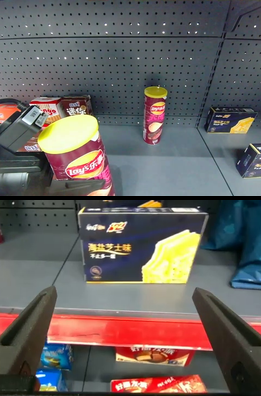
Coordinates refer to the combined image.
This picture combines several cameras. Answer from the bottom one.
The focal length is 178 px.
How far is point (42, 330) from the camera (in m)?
0.096
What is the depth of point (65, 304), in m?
0.259
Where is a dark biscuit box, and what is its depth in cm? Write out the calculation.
Position in the image: (142, 246)
Edges: (81, 242), (199, 242)
Apparent size = 199 - 81 = 118 px
Actual size ≈ 17.3 cm
Distance = focal length × actual size / apparent size = 178 × 17.3 / 118 = 26.1 cm
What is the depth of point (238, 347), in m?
0.077
